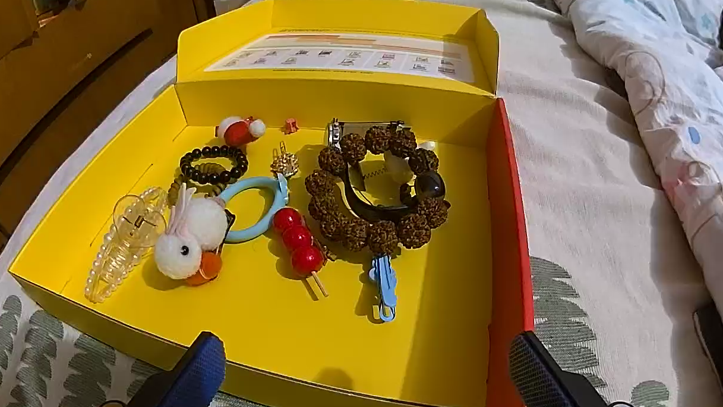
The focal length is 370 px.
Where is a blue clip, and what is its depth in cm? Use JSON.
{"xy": [380, 272], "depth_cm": 20.8}
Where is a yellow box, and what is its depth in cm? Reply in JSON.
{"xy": [430, 372], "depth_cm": 18.0}
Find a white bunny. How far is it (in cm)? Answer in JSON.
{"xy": [195, 229], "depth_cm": 19.7}
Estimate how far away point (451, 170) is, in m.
0.292
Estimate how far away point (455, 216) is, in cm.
25.5
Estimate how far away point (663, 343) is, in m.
0.194
